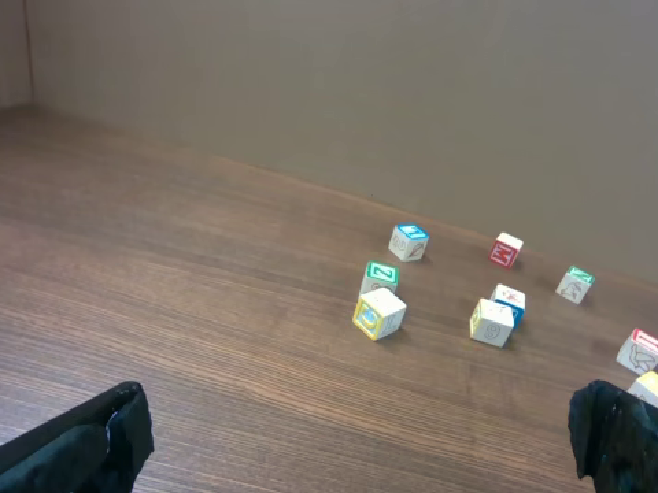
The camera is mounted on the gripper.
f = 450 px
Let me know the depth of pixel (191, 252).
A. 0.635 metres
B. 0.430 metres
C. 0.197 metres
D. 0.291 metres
B
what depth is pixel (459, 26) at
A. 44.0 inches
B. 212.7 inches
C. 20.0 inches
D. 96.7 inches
C
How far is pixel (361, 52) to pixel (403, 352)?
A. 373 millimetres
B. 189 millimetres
A
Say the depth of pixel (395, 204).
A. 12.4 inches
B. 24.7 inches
B
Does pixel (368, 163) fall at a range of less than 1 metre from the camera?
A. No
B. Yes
B
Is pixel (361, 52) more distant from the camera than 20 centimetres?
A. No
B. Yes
B
